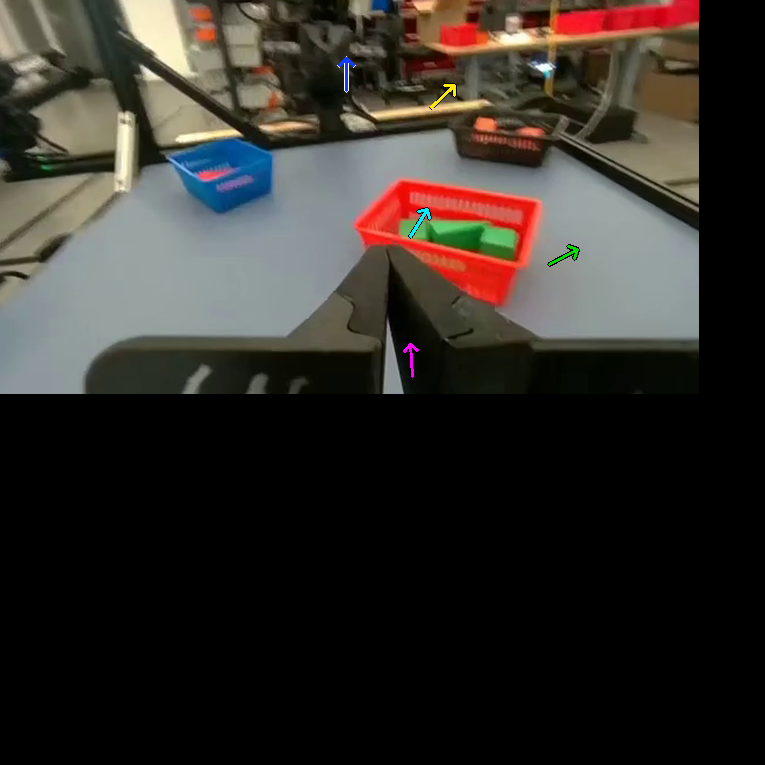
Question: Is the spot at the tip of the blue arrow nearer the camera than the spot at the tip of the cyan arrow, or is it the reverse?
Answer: The spot at the tip of the cyan arrow

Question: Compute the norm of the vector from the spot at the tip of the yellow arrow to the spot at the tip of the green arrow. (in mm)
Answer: Approx. 4017 millimetres

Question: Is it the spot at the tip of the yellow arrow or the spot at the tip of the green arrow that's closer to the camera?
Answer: The spot at the tip of the green arrow

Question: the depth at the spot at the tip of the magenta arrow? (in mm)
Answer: Approx. 77 millimetres

